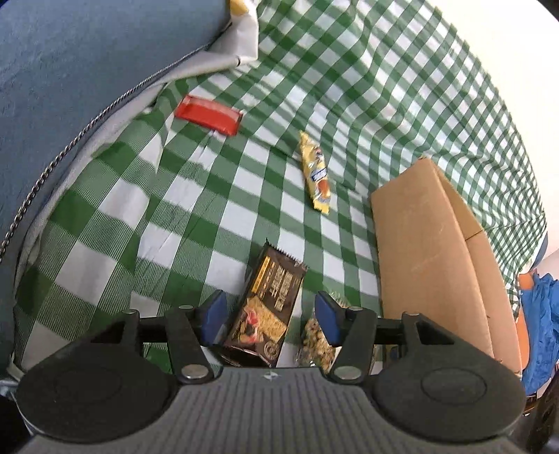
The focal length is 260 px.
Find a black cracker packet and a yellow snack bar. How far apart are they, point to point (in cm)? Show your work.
Black cracker packet: at (269, 300), depth ≈ 19.9 cm
Yellow snack bar: at (316, 175), depth ≈ 33.7 cm
Gap across the image ≈ 14.4 cm
Depth gap = 33.7 - 19.9 = 13.8 cm
Distance = √(gap across the image² + depth gap²) = √(14.4² + 13.8²) = 19.9 cm
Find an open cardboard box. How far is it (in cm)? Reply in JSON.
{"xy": [419, 244], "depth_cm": 30.3}
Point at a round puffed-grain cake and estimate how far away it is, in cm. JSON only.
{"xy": [314, 346], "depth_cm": 20.2}
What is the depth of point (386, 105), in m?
0.501
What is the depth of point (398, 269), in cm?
31.8
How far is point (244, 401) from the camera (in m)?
0.050
